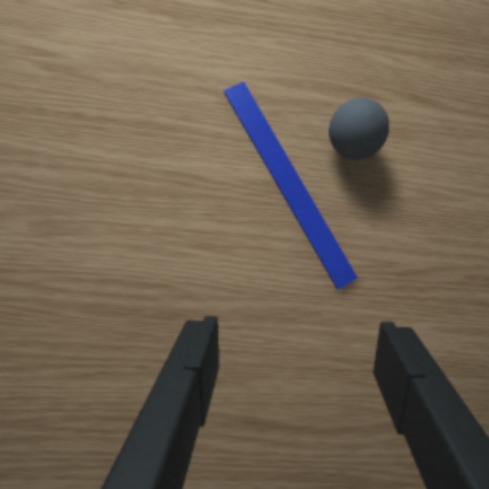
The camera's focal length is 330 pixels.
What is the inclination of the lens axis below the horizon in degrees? 81
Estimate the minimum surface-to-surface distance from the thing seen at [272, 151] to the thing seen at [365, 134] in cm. 3.2
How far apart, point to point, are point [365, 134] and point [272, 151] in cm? 6.8
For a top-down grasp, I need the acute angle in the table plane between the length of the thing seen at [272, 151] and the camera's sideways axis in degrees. 61
